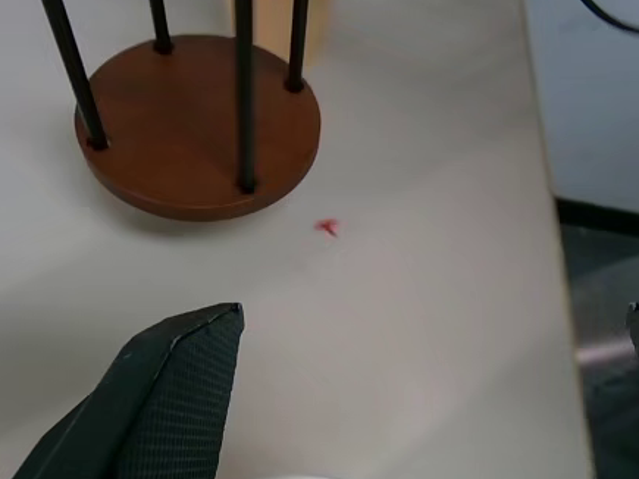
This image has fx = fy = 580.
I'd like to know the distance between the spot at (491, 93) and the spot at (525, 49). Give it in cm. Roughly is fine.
Best guess: 6 centimetres.

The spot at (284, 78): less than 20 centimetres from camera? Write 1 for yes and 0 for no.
0

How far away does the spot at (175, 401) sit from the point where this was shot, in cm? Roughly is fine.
It's about 7 centimetres away.

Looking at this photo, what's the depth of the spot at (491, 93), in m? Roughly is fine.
The camera is 0.38 metres from the spot at (491, 93).

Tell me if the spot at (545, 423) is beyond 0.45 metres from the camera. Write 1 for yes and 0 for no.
0

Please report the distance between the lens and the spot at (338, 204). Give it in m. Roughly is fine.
That's 0.31 metres.

